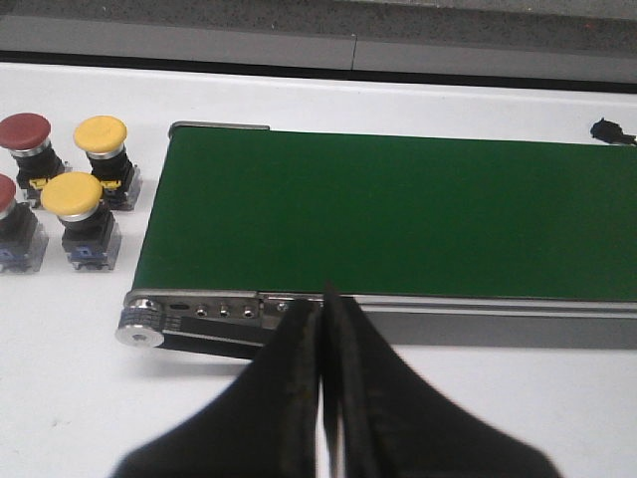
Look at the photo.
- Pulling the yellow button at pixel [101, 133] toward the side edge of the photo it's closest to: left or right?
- left
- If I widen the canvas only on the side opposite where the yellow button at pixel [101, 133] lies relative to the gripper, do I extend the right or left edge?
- right
